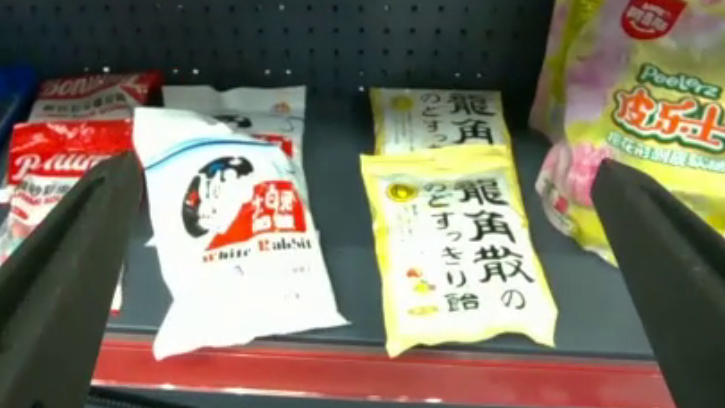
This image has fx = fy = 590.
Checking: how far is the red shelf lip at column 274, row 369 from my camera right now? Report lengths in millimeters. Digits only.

358

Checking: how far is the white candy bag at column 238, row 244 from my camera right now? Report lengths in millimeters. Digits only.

368

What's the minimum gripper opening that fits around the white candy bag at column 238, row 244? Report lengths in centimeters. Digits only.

10.1

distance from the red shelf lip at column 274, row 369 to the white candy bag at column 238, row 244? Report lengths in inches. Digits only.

3.1

